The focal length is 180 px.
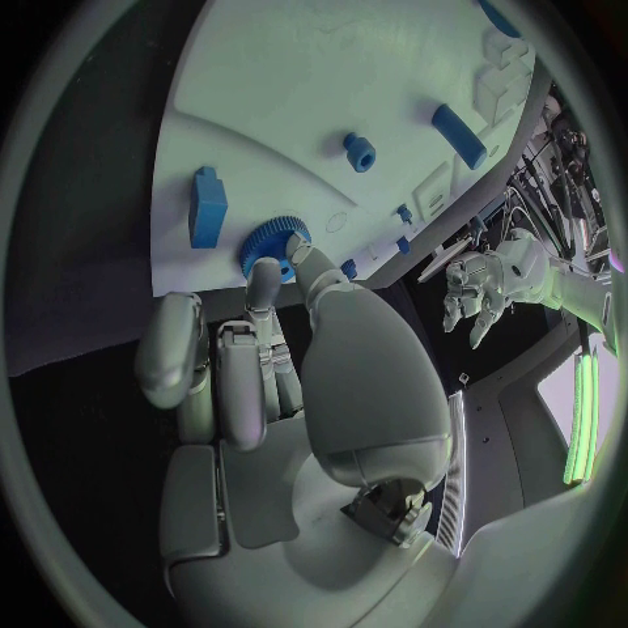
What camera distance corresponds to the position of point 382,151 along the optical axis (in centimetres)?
9.0

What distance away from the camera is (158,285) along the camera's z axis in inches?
4.14

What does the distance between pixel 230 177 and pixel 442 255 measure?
1737 mm

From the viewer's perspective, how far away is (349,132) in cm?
7.0

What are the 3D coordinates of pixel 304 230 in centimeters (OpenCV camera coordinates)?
(-0.4, -5.0, 12.6)

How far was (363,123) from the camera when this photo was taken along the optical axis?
0.226ft

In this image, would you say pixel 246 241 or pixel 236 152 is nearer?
pixel 236 152

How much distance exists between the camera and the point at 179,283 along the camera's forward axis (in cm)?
11.7

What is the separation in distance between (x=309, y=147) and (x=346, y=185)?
4.3 centimetres

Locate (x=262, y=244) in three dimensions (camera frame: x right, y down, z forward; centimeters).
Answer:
(-3.2, -3.9, 11.6)

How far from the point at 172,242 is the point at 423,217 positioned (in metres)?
0.314

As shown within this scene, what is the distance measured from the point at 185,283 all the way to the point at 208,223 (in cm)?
8.2

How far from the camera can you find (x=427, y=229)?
31.4 centimetres

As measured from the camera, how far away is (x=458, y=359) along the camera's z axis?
215.3 cm

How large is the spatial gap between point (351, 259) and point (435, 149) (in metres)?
0.157

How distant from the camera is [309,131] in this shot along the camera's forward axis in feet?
0.203

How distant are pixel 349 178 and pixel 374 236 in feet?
0.451

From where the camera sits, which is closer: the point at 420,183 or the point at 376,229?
the point at 420,183

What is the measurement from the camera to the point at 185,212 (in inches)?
3.12

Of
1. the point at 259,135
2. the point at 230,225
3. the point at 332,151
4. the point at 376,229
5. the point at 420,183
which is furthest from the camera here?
the point at 376,229

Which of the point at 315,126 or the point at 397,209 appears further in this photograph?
the point at 397,209

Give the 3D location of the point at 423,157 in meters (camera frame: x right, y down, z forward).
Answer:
(0.104, -0.114, 0.117)

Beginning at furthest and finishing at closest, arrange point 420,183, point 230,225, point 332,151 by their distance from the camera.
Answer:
1. point 420,183
2. point 230,225
3. point 332,151
